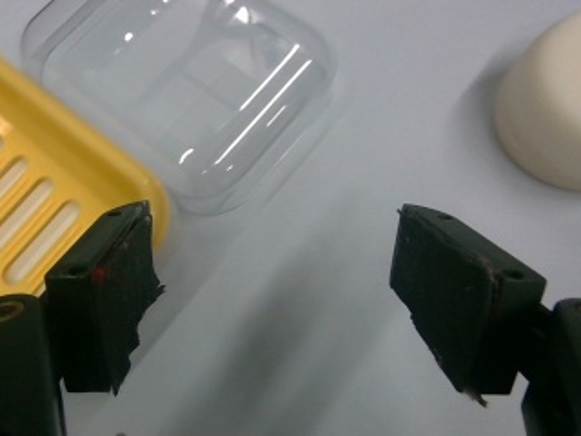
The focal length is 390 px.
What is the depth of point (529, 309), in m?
0.068
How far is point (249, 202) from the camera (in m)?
0.169
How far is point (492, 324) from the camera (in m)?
0.070
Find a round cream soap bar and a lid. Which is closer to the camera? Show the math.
Round cream soap bar: pixel (560, 95), depth ~ 13.1 cm
Lid: pixel (196, 77), depth ~ 19.0 cm
Compare the depths: 13.1 < 19.0
Closer to the camera: round cream soap bar
